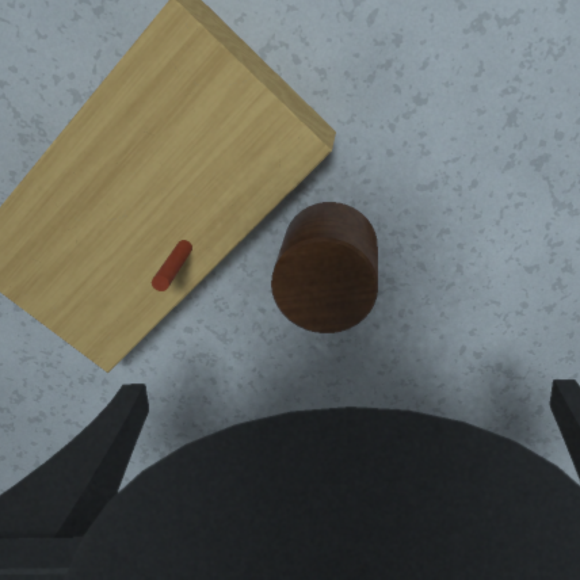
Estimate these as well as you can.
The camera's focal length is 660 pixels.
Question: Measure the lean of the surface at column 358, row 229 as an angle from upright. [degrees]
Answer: 0°

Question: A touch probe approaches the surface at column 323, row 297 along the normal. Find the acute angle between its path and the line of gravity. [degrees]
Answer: 0°

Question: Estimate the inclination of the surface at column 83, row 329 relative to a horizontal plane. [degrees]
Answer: 0°

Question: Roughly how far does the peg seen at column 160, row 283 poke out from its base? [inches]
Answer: 1 in

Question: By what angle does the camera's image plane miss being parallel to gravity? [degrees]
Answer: 62°

